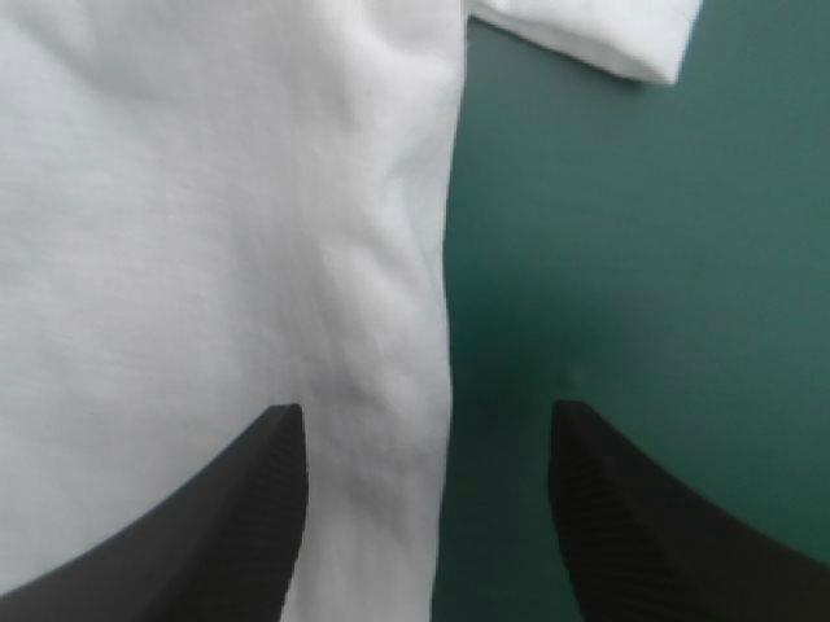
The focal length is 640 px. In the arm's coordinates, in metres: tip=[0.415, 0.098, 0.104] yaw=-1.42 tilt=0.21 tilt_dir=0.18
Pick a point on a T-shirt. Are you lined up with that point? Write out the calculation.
T-shirt: at (226, 167)
Going straight down, the gripper lands at: (420, 419)
Gap right in the picture ≈ -0.041 m
Gap up in the picture ≈ 0.052 m
Picture right, in the arm's axes = (cos(yaw), sin(yaw)) = (cos(-1.42), sin(-1.42)) = (0.150, -0.989)
Picture up, in the arm's axes = (-sin(yaw), cos(yaw)) = (0.989, 0.150)
Move = gap right × picture right + gap up × picture up = -0.041 × (0.150, -0.989) + 0.052 × (0.989, 0.150) = (0.045, 0.048) m
New position = tip + move = (0.415, 0.098) + (0.045, 0.048) = (0.460, 0.146) m
Distance to move = √(0.045² + 0.048²) = 0.066 m
Lined up (within 0.02 m)? 0.066 ≥ 0.02, so no
